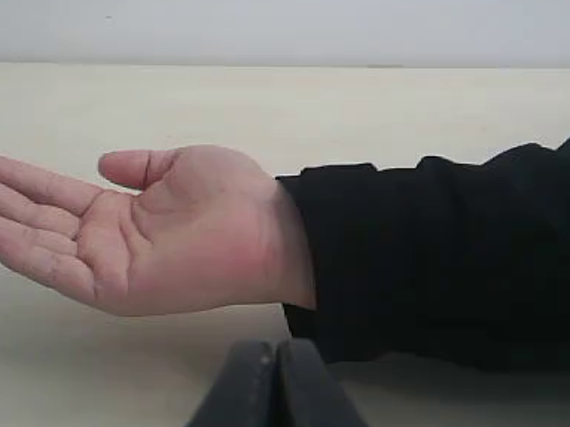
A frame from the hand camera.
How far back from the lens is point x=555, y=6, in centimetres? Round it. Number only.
67
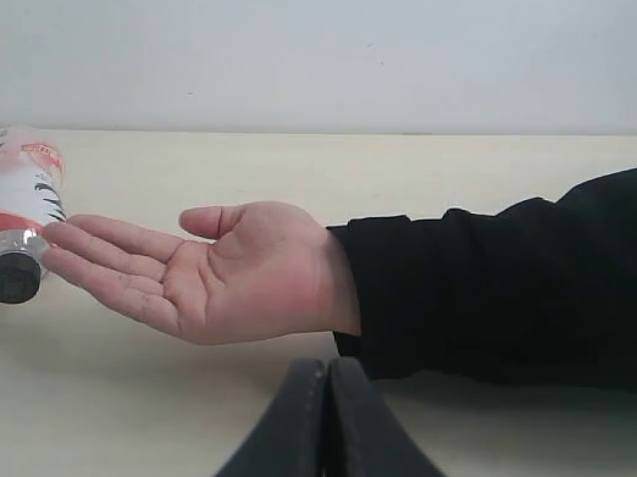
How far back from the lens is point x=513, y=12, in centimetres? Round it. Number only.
62
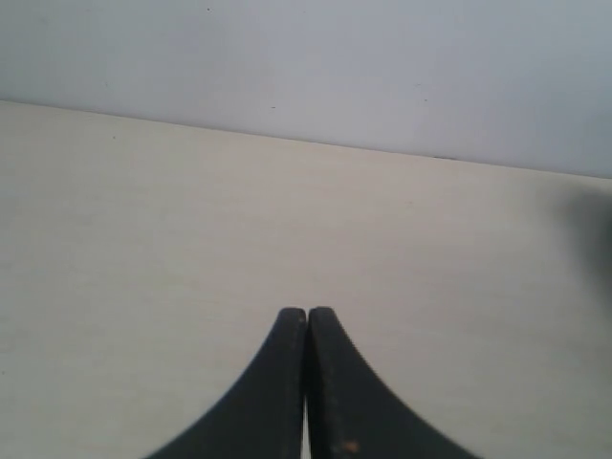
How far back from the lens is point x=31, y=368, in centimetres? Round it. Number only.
32
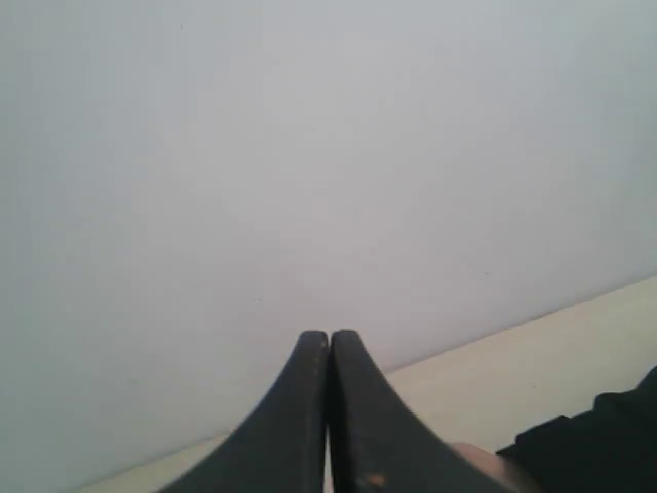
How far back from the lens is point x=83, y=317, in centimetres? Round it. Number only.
73
